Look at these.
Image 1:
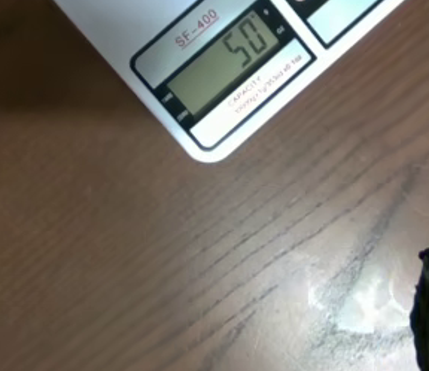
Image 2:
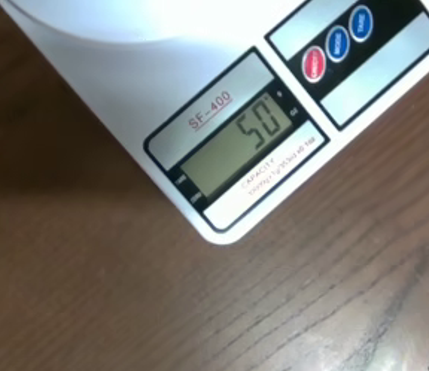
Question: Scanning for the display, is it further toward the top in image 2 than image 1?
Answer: no

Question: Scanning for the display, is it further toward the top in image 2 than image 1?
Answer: no

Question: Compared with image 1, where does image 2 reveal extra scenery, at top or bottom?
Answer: top

